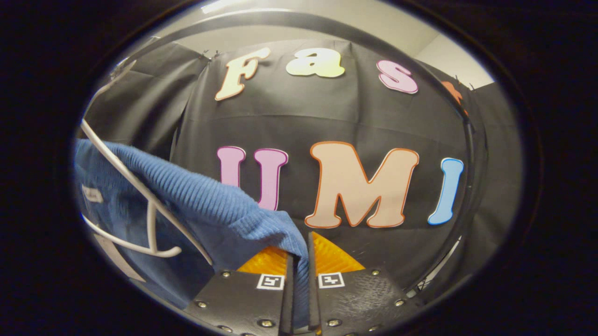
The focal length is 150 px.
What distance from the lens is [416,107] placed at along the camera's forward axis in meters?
0.392

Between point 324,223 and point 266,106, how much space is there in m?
0.488

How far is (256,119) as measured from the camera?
48.0 centimetres

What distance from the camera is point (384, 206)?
15.35 inches

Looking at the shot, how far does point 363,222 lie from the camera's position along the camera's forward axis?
400 millimetres

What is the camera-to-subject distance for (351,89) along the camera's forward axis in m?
0.431

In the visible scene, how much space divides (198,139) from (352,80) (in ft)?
2.263

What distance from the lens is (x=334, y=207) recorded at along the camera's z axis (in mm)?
414

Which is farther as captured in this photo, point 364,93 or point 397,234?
point 364,93

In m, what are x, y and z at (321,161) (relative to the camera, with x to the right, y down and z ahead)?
(0.061, -0.034, 0.419)

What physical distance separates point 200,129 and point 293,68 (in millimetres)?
501

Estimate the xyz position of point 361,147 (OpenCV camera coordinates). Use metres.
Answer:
(0.181, -0.081, 0.409)

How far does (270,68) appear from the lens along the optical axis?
497 mm

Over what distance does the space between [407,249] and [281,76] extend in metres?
0.908

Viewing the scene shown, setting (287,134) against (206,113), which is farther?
(206,113)

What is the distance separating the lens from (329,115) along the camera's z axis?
1.416ft

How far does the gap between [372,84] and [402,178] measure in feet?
1.329

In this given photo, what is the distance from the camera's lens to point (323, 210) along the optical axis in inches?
16.51

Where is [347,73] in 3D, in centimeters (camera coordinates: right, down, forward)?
(18.6, -44.2, 44.1)

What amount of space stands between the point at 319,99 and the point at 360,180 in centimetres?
32.8
